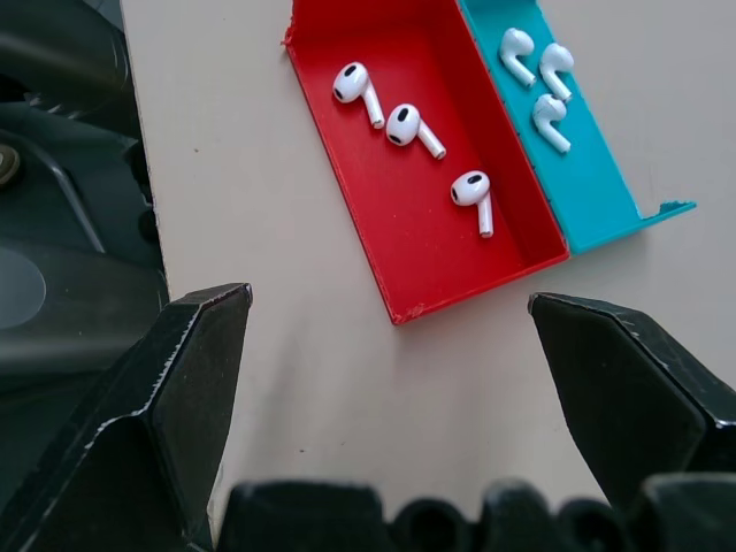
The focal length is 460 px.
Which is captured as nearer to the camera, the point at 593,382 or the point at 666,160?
the point at 593,382

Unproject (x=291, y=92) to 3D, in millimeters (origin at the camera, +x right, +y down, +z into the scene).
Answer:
(-32, -86, 211)

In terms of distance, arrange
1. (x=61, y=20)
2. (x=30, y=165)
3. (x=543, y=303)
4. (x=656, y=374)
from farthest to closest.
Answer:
(x=30, y=165) > (x=61, y=20) > (x=543, y=303) > (x=656, y=374)

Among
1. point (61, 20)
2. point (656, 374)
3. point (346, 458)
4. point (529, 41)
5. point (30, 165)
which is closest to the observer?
point (656, 374)

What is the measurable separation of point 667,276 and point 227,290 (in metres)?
0.222

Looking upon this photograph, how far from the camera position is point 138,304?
352 millimetres

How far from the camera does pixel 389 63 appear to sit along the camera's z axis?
220 millimetres

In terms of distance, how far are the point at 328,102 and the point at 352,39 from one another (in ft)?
0.120

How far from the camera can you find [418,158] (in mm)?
211

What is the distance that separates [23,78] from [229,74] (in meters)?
0.292

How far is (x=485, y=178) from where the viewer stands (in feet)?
0.661

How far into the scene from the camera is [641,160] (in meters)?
0.238

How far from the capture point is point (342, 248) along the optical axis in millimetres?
197

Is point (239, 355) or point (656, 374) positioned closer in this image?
point (656, 374)

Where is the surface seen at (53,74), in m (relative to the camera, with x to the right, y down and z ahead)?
(-0.266, -0.174, 0.385)

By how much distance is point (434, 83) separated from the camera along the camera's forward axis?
221mm

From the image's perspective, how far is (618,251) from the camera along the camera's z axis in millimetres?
222

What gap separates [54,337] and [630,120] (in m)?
0.381

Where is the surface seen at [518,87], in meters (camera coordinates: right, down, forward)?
(0.082, -0.097, 0.232)

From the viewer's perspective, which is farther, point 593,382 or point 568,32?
point 568,32

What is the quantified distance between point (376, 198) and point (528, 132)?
9.0 cm

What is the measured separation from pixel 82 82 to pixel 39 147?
0.665m

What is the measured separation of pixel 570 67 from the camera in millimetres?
235
